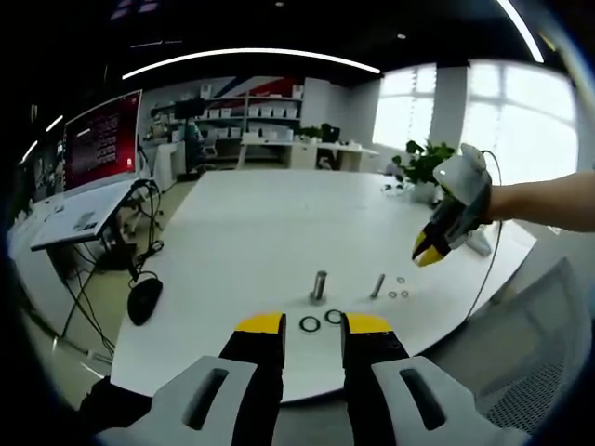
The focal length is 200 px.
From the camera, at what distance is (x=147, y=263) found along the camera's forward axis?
356 millimetres

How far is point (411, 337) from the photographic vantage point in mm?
280

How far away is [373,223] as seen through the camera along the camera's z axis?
667 mm

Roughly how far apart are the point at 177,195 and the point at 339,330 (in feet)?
10.994

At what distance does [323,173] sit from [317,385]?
3.916 feet

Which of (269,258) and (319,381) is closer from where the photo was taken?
(319,381)

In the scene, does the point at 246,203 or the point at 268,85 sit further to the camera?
the point at 268,85

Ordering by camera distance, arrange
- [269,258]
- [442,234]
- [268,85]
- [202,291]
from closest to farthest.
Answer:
[442,234], [202,291], [269,258], [268,85]

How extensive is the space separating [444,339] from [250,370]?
0.394 m

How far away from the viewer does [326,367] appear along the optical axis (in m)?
0.235

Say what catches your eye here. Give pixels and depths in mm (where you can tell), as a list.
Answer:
- larger stud (319,284): 332 mm
- black computer mouse (144,299)
- red-lit monitor (102,139)
- potted plant (423,163): 880 mm
- small stud (377,285): 358 mm

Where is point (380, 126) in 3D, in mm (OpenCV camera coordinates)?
(1592, -2266, 3839)

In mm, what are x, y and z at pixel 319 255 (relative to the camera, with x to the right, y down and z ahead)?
(23, 69, 477)

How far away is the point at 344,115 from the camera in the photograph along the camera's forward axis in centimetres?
520.0

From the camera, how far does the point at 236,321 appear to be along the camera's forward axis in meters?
0.288

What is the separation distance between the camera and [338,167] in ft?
12.803

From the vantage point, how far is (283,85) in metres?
4.468

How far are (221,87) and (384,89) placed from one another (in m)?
4.250
